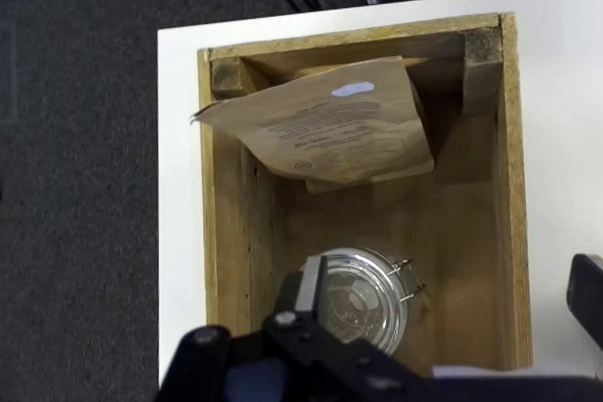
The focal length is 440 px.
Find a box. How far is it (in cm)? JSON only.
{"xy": [441, 218], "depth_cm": 41.5}
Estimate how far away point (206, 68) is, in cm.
31.8
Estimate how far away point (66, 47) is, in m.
1.422
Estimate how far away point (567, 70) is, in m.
0.399
